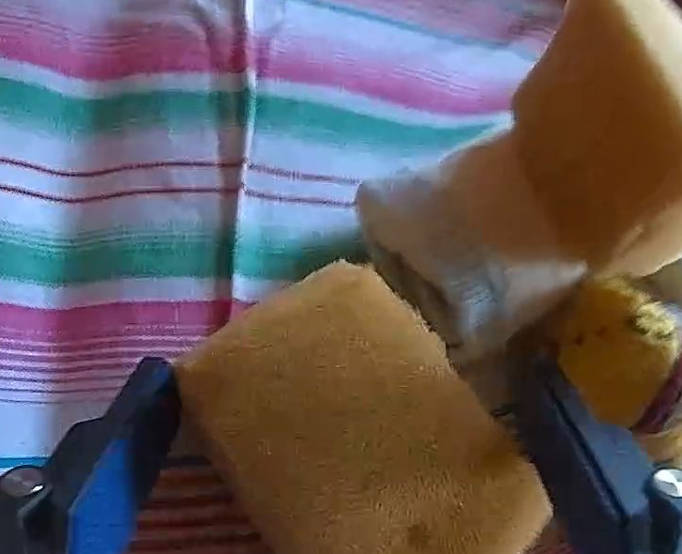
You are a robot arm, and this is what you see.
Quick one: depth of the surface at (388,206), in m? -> 0.144
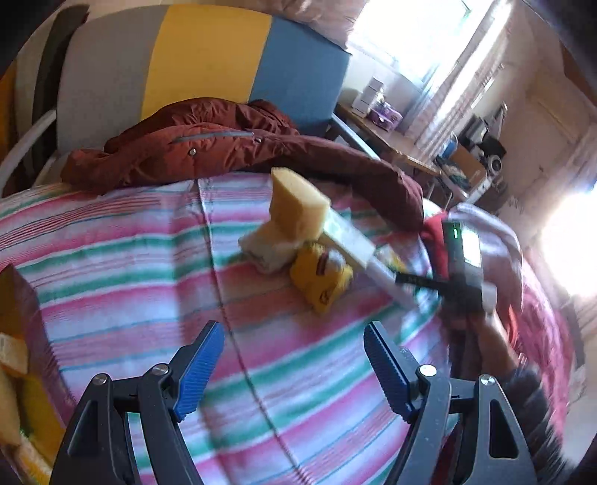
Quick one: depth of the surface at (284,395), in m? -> 0.192
